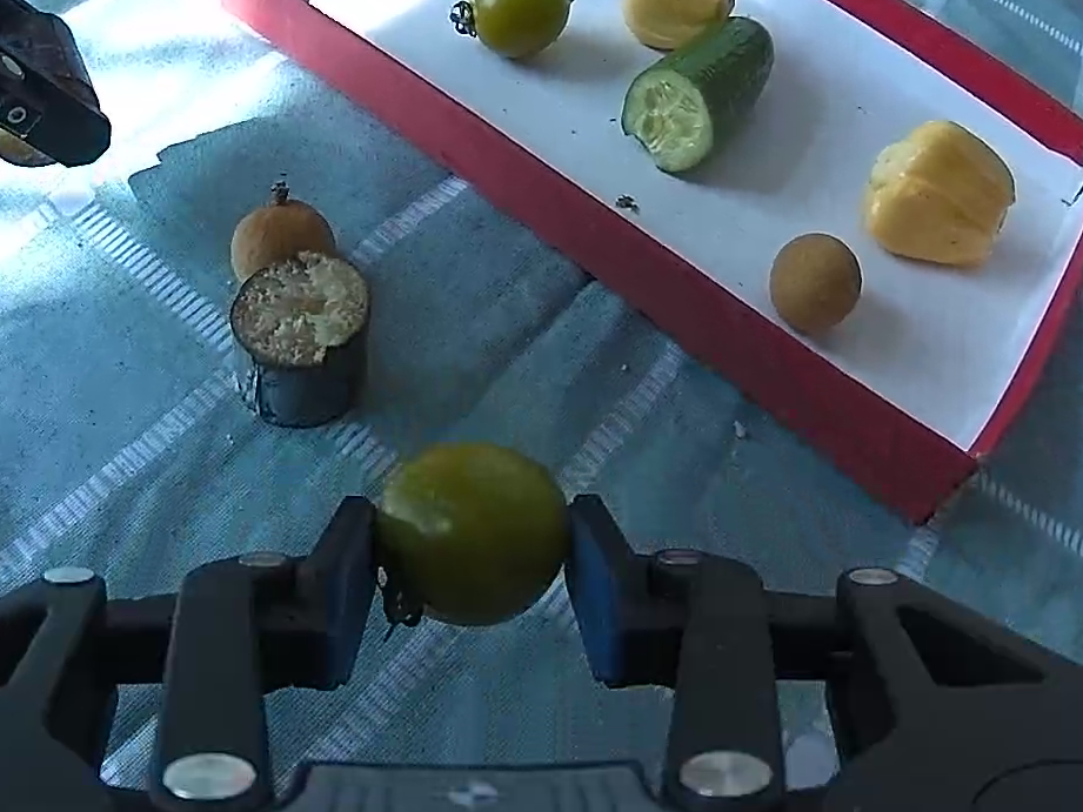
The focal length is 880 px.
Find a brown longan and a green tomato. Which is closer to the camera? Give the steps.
Brown longan: pixel (281, 240), depth ≈ 23.2 cm
Green tomato: pixel (475, 534), depth ≈ 12.8 cm
Depths: 12.8 < 23.2
Answer: green tomato
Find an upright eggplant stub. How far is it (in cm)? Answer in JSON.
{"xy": [302, 337], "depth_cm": 20.6}
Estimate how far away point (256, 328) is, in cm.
20.8
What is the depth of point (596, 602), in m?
0.106
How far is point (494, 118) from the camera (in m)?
0.294
